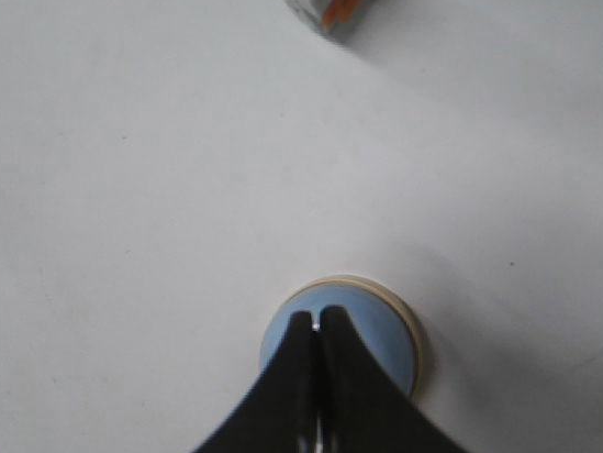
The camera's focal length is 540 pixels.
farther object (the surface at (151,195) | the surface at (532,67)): The surface at (151,195).
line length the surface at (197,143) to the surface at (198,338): 3.4 inches.
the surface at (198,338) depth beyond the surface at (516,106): 1.2 inches.
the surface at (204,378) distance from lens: 9.4 inches.
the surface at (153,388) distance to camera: 9.7 inches.
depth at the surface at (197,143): 9.5 inches.
